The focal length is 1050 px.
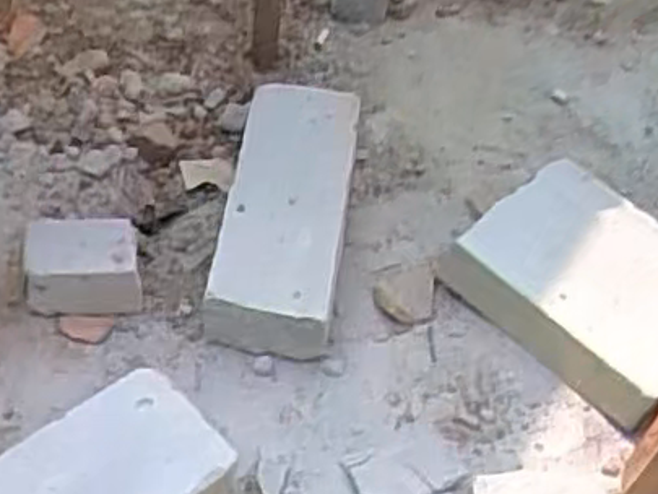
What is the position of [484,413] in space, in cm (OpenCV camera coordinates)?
(15.8, 16.9, 107.9)

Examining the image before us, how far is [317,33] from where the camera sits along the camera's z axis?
1416 mm

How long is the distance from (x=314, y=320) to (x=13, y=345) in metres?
0.31

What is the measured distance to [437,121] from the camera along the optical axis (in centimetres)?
131.6

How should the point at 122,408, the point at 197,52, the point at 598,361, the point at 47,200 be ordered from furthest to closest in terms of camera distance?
1. the point at 197,52
2. the point at 47,200
3. the point at 598,361
4. the point at 122,408

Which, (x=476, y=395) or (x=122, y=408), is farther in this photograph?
(x=476, y=395)

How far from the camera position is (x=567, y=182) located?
46.72 inches

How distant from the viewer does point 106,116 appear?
125.1cm

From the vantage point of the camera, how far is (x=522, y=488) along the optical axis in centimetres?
102.2

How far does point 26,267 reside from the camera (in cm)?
104.2

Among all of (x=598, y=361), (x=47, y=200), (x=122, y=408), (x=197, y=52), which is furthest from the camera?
(x=197, y=52)

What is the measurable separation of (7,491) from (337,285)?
42.4 cm

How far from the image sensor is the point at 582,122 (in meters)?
1.34

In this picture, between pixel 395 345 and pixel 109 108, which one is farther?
pixel 109 108

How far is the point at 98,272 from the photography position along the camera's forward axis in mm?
1058

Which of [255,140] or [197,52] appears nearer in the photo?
[255,140]

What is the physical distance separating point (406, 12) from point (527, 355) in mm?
563

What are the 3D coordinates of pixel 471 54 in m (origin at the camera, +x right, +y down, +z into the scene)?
(0.188, -0.254, 1.397)

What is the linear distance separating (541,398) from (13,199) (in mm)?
622

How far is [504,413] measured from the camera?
3.546 feet

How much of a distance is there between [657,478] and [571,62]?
2.115 ft

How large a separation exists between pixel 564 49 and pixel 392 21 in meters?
0.23

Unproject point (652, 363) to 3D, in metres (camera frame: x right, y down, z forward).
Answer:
(0.324, 0.116, 1.076)
